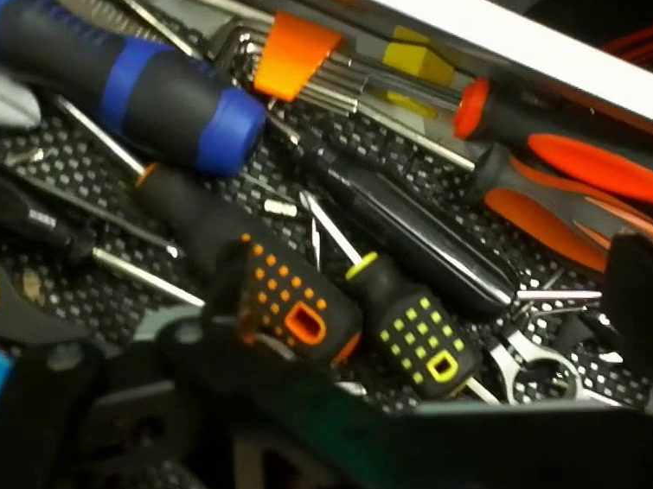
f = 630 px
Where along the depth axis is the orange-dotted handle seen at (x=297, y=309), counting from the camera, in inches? Along the camera's viewing axis, the orange-dotted handle seen at (x=297, y=309) is 10.2 in out.
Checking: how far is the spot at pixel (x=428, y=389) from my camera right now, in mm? From where the picture was taken, the spot at pixel (x=428, y=389) is about 276 mm away.
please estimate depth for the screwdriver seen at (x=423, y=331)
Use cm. In camera coordinates, the screwdriver seen at (x=423, y=331) has a depth of 27.4 cm.
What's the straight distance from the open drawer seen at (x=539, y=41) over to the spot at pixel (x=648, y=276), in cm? A string stretched from the open drawer seen at (x=539, y=41) to the spot at pixel (x=648, y=276) would measure 15.6 cm.
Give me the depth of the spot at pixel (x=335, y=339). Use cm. The camera sees the spot at pixel (x=335, y=339) at a depth of 25.9 cm.
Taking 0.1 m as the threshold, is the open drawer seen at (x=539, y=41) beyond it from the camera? Yes.
